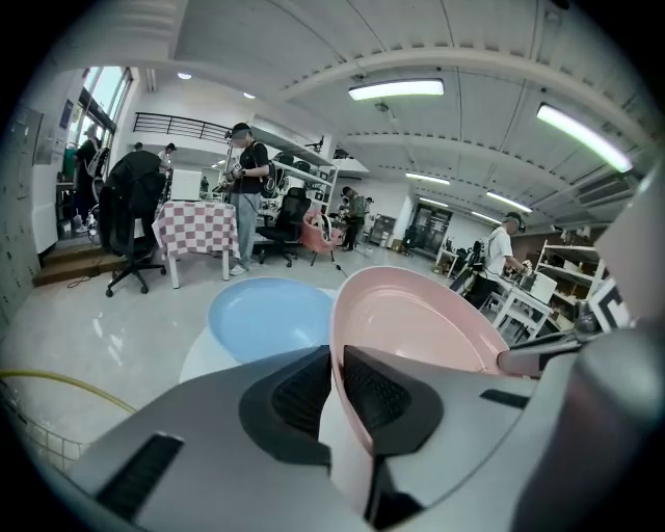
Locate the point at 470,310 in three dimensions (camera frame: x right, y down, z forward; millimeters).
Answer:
(173, 54, 161)

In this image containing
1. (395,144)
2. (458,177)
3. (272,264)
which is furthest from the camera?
(458,177)

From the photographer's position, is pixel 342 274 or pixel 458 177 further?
pixel 458 177

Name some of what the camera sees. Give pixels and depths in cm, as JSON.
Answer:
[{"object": "pink plate", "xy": [415, 321], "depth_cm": 15.9}]

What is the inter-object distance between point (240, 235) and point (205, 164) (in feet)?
24.73

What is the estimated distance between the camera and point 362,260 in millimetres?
3370

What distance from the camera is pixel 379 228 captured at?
5629mm

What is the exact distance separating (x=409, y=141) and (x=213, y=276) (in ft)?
12.66

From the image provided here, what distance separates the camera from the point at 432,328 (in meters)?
0.16

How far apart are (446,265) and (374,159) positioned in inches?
153.86

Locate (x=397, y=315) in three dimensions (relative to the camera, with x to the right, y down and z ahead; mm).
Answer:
(67, 50, 158)

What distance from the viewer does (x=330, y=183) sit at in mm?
2955

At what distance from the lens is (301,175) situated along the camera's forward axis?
94.74 inches

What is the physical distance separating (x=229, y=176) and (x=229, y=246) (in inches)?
27.54

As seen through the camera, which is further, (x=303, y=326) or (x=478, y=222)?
(x=478, y=222)

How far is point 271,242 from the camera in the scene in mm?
2323

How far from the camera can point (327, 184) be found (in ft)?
9.49

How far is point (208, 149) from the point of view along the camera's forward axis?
14.178ft
